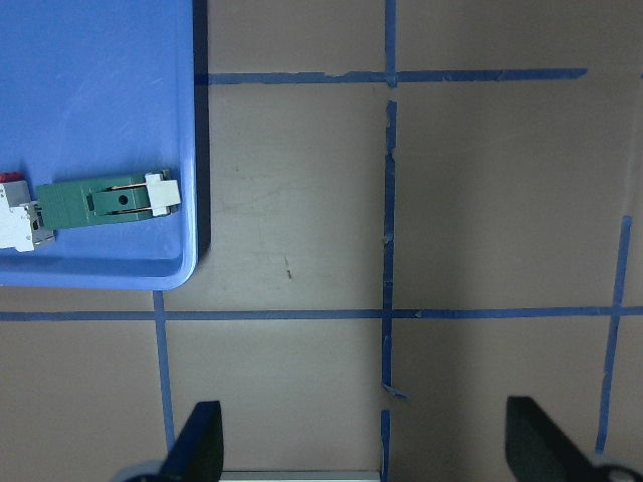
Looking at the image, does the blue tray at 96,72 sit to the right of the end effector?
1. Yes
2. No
2

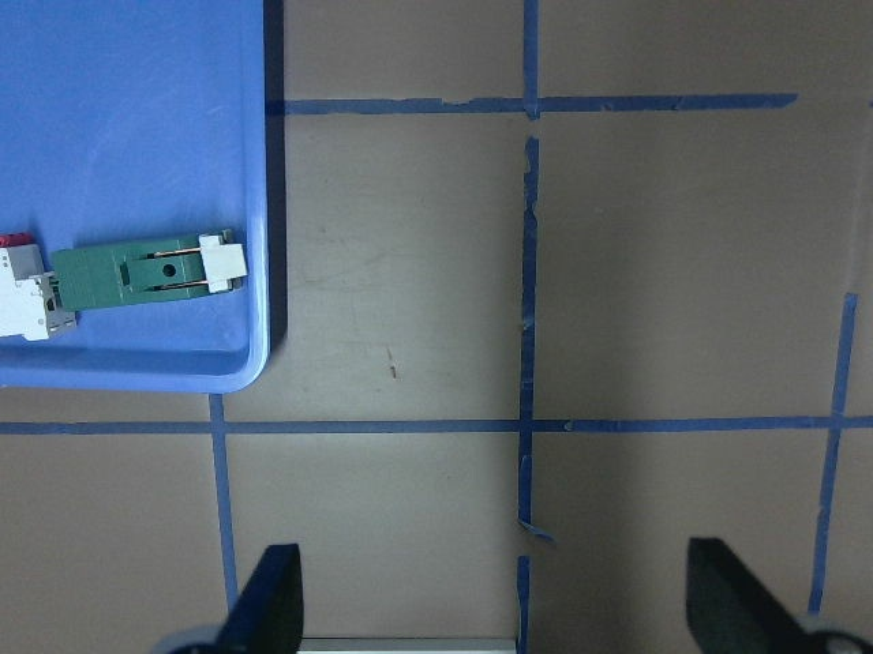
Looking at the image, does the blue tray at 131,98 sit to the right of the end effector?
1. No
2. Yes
1

